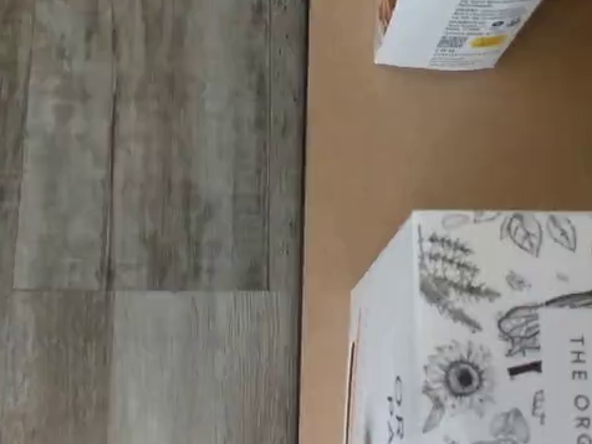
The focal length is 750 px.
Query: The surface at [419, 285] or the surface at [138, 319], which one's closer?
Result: the surface at [419, 285]
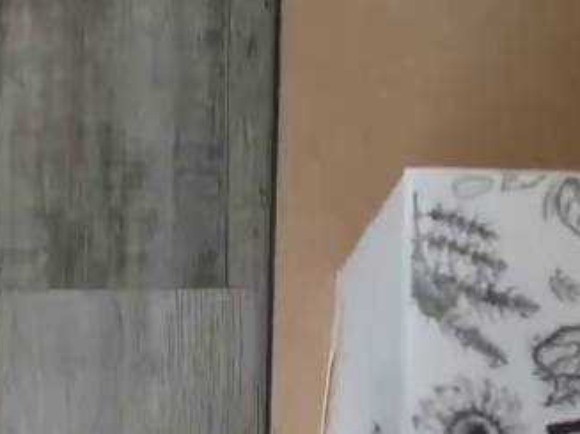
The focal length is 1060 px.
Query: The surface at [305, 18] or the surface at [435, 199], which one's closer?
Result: the surface at [435, 199]
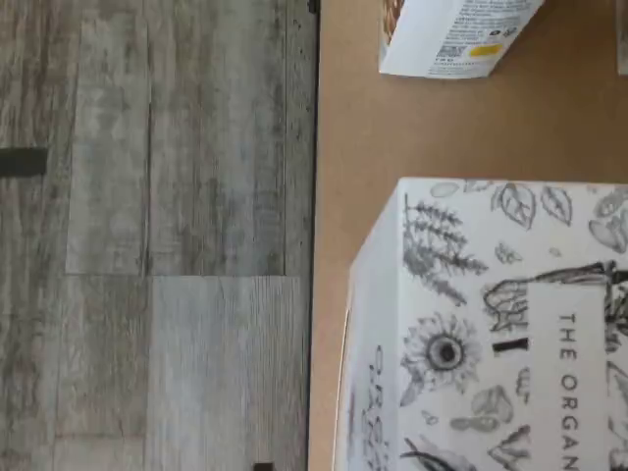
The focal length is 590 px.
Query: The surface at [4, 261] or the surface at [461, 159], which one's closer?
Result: the surface at [461, 159]
